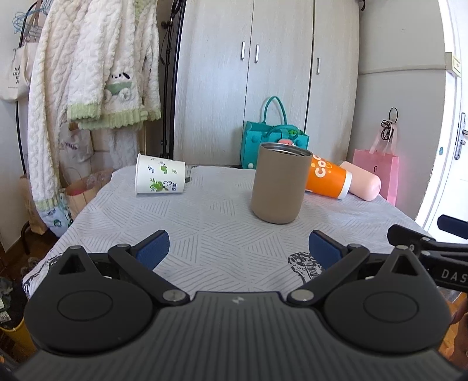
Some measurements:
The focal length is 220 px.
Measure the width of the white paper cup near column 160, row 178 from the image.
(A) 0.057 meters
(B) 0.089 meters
(A)
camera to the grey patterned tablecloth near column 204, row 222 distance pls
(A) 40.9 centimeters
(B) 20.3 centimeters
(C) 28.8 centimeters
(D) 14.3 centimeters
(C)
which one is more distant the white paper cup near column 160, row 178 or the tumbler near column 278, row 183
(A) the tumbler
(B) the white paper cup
(B)
